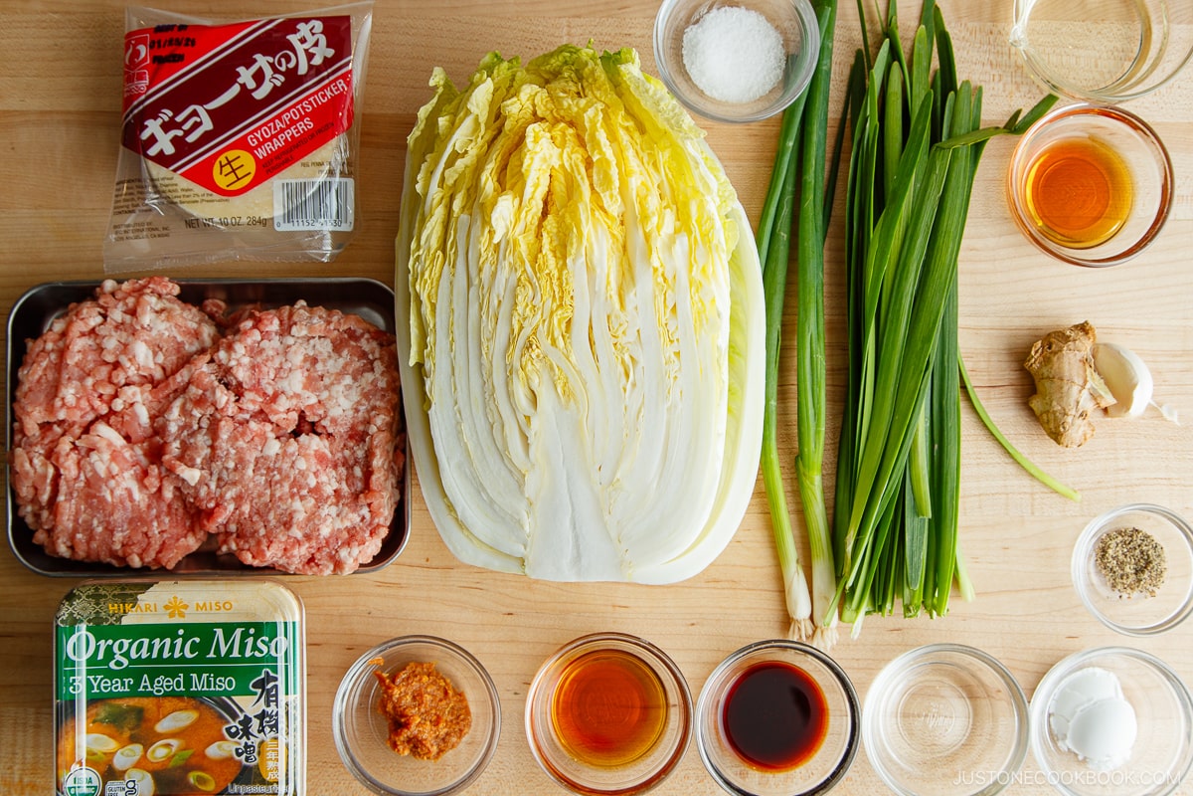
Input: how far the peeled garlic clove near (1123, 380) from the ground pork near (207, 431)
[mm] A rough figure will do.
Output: 427
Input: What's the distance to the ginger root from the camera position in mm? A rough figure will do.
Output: 548
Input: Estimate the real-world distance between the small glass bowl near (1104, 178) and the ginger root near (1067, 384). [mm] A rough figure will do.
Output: 105
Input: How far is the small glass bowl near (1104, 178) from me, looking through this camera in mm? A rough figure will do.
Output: 565
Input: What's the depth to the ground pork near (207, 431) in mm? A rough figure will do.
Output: 516
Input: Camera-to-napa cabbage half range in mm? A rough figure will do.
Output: 489
